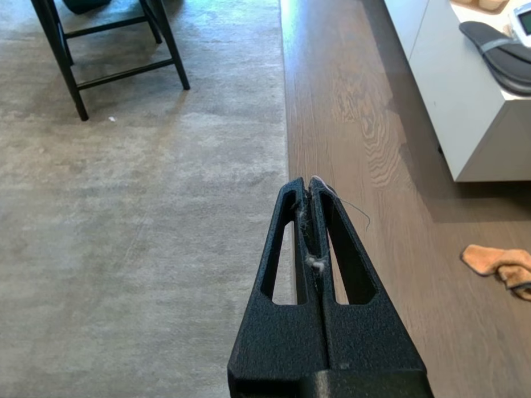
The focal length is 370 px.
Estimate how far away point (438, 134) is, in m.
1.164
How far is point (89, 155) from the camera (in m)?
1.264
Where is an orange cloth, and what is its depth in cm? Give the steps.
Position in the image: (510, 262)
Opposite edges: (501, 279), (518, 249)
Size in the image = sqrt((518 - 501)**2 + (279 - 249)**2) = 34 px
True size ~ 9.7 cm
Depth = focal length * true size / size in the image = 370 * 9.7 / 34 = 105.6 cm
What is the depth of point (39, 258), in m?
1.048
